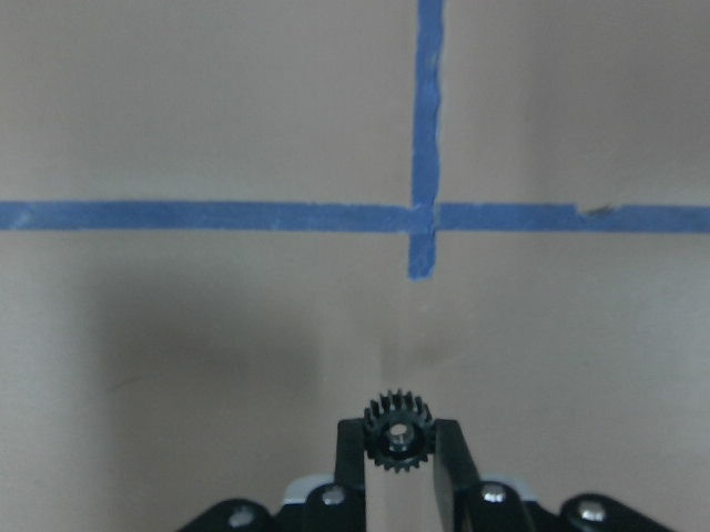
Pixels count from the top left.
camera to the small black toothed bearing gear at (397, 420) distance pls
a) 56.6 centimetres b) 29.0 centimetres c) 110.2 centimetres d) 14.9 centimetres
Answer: d
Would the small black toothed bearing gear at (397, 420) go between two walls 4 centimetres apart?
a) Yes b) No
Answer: a
